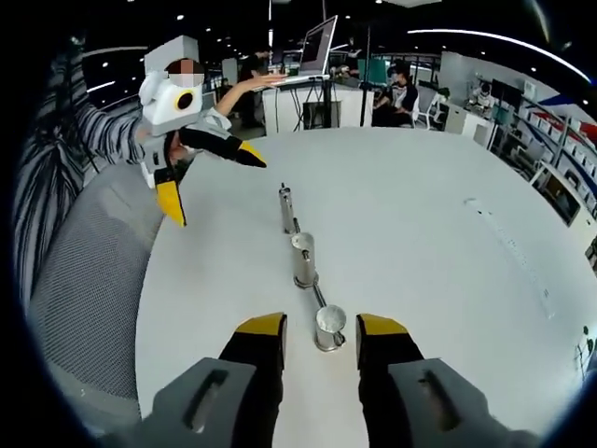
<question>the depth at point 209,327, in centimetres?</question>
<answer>17.1</answer>
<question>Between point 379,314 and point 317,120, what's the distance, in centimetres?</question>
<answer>275.5</answer>
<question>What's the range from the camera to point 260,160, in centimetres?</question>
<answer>25.5</answer>
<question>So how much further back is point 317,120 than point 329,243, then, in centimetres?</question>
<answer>219.4</answer>
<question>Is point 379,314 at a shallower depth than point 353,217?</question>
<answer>yep</answer>
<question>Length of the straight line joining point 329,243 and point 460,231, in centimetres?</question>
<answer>21.8</answer>
